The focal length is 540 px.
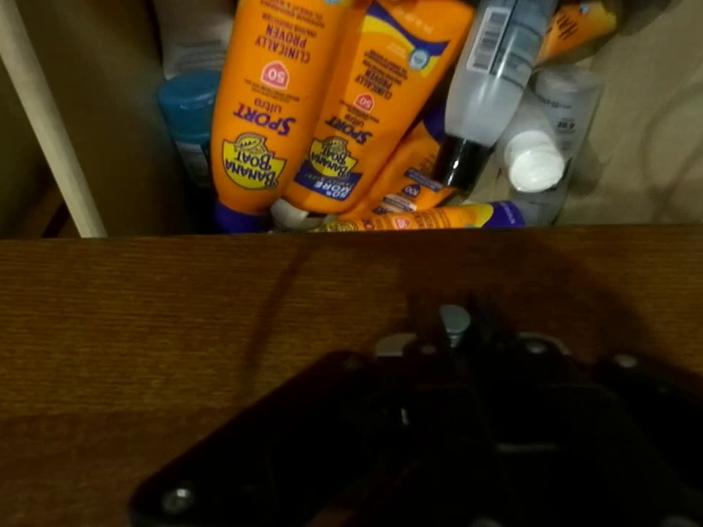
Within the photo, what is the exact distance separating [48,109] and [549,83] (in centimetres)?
27.7

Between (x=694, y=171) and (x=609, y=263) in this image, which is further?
(x=694, y=171)

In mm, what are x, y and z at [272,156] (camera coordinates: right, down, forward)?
(-43, -59, 293)

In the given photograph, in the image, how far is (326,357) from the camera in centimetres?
12.3

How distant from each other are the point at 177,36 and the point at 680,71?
0.270 meters

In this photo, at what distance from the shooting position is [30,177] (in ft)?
1.060

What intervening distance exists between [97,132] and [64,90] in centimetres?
3.0

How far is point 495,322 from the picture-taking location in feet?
0.476

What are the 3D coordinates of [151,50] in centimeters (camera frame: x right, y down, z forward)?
(-11.4, -12.1, 30.6)

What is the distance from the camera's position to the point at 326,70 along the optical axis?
0.286 meters

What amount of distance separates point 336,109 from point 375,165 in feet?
0.160

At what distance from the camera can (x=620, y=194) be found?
32.0 cm

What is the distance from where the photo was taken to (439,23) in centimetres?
29.7

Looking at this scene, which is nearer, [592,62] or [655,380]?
[655,380]

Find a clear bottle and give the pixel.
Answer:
[493, 80]

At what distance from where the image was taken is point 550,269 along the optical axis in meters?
0.196

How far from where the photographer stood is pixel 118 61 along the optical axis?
25.7 cm

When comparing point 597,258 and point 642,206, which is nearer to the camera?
point 597,258

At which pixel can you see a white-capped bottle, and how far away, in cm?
(534, 158), 29.1 cm
